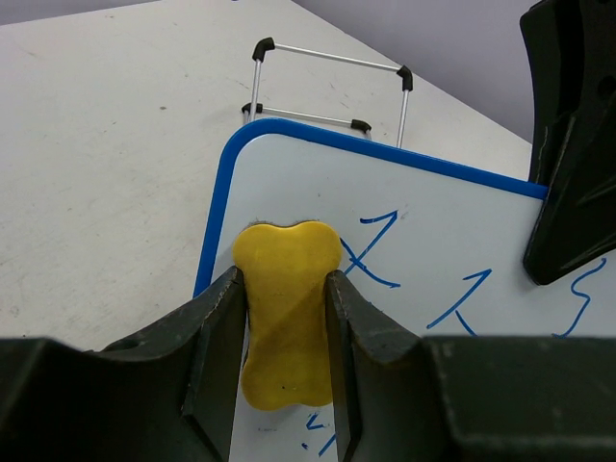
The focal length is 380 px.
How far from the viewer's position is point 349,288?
0.388ft

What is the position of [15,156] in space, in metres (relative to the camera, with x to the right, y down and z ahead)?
(-0.250, -0.069, 0.328)

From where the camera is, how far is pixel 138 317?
10.53 inches

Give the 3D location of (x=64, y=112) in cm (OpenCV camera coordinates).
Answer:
(-23.7, -12.3, 37.4)

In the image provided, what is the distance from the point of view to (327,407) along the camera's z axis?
16.8cm

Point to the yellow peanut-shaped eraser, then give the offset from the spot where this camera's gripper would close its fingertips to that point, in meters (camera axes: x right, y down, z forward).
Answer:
(285, 308), offset (0.000, 0.010, -0.010)

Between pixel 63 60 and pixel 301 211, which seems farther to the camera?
pixel 63 60

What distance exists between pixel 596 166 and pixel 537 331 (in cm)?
7.6

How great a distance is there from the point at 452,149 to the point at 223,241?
433 millimetres

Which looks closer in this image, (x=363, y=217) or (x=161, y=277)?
(x=363, y=217)

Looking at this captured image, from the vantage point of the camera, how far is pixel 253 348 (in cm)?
14.1

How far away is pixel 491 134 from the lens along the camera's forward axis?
21.39 inches

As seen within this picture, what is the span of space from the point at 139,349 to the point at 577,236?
0.556 feet

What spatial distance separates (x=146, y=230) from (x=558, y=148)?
28.6 cm

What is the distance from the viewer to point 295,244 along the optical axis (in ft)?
0.451

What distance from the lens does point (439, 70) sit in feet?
2.067

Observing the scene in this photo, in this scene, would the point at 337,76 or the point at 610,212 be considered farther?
the point at 337,76

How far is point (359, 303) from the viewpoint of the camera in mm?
104
